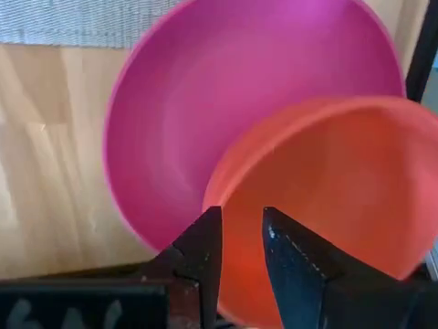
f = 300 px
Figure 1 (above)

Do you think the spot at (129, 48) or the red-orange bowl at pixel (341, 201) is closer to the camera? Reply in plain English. The spot at (129, 48), I think.
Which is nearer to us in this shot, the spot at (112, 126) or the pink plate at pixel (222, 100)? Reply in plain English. The spot at (112, 126) is closer.
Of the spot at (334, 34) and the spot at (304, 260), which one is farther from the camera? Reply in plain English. The farther one is the spot at (334, 34).
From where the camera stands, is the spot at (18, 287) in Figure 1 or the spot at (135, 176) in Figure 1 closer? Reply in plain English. The spot at (18, 287) in Figure 1.
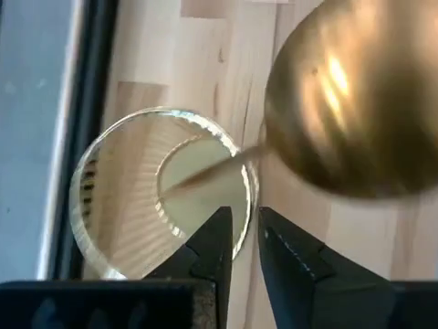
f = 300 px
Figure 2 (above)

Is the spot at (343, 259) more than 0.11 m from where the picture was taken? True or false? false
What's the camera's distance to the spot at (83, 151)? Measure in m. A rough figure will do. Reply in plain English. Somewhere near 0.22 m.
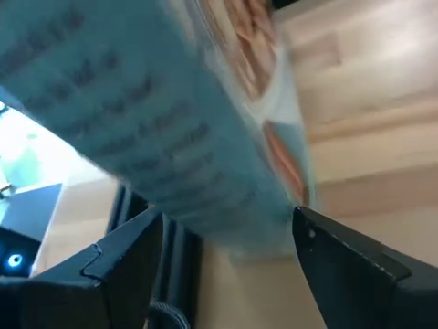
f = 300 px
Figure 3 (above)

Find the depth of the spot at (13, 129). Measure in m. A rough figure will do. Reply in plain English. Somewhere near 2.76 m.
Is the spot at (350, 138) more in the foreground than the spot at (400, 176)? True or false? false
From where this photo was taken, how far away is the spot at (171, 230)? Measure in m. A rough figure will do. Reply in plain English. Roughly 0.18 m from the viewpoint.
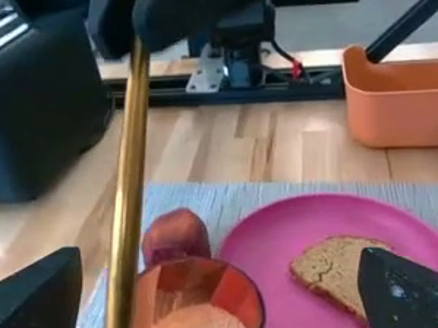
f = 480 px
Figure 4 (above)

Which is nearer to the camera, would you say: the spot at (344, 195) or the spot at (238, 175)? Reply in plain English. Closer: the spot at (344, 195)
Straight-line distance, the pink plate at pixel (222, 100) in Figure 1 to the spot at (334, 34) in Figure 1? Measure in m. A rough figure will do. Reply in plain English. They're about 0.08 m apart.
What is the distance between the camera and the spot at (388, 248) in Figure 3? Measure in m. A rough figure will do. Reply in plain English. Somewhere near 0.07 m.
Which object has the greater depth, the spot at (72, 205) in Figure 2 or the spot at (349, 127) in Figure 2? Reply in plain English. The spot at (72, 205) in Figure 2 lies farther out.
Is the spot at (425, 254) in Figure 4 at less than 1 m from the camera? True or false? true
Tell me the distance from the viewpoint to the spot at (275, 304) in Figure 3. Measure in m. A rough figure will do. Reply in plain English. Roughly 0.16 m from the viewpoint.
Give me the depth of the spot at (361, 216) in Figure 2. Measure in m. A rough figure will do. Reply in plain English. About 0.20 m from the camera.
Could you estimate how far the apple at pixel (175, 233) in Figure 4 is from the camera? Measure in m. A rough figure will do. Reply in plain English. The apple at pixel (175, 233) in Figure 4 sits about 0.40 m away.
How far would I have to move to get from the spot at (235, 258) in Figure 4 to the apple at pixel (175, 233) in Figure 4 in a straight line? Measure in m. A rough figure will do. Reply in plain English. 0.07 m
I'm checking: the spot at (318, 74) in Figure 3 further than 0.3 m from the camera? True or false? false
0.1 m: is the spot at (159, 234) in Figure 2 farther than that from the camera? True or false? true
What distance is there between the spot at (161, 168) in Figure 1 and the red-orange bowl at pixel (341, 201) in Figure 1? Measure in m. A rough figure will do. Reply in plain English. Around 0.12 m.
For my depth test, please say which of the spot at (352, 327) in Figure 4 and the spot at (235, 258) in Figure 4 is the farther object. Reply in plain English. The spot at (235, 258) in Figure 4 is further.
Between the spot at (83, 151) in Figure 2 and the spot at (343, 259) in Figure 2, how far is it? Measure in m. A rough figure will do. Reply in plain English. Somewhere around 0.21 m.
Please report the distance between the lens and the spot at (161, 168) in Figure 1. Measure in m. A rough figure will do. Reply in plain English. Close to 0.19 m.
